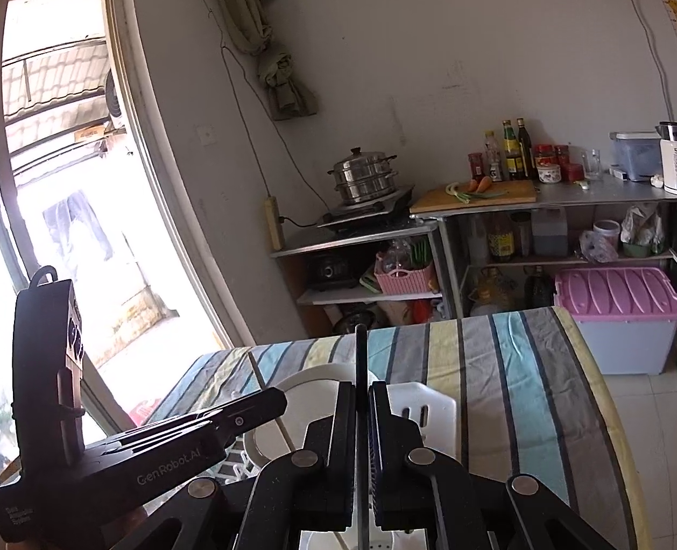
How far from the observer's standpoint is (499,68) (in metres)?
1.06

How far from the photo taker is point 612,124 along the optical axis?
0.90 meters

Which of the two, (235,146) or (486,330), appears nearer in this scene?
(486,330)

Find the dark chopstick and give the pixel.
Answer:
(361,432)

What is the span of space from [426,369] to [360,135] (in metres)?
1.34

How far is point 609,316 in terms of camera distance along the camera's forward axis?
82.4 centimetres

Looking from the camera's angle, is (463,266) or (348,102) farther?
(348,102)

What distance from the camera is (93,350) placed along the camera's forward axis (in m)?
2.67

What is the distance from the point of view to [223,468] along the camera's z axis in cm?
35.1

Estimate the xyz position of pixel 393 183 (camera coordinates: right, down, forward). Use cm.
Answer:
(21.7, -37.5, 130.1)

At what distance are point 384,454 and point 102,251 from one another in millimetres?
2852

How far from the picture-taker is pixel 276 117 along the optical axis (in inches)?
58.81

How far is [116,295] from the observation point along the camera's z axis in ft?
9.95

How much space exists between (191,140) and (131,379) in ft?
7.38

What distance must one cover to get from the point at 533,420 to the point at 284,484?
0.32 meters

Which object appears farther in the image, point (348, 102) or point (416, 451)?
point (348, 102)

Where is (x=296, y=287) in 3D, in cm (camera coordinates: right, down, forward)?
(-19.2, 5.4, 152.2)

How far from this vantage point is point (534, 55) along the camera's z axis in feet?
3.13
